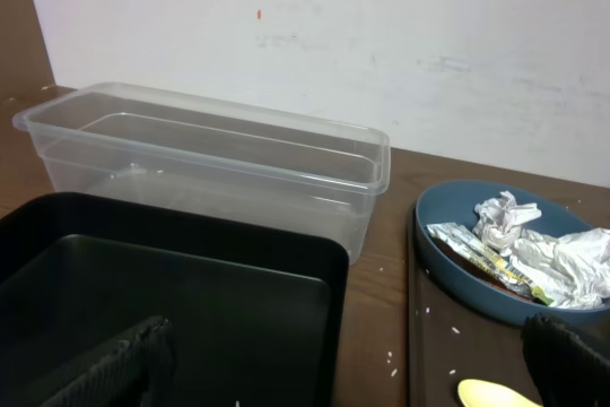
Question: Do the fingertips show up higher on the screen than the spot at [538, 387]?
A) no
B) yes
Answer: B

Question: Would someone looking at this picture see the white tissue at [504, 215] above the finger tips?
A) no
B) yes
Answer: B

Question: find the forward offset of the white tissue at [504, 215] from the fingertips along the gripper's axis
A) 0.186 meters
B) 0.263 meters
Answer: B

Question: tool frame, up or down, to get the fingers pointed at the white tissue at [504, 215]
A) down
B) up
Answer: A

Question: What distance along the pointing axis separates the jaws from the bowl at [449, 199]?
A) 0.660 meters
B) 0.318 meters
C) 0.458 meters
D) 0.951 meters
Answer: B

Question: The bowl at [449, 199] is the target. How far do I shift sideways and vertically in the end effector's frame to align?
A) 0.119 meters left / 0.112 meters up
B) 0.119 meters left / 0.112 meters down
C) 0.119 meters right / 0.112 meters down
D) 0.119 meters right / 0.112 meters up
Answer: C

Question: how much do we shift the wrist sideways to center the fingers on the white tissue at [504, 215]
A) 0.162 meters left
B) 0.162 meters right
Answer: B

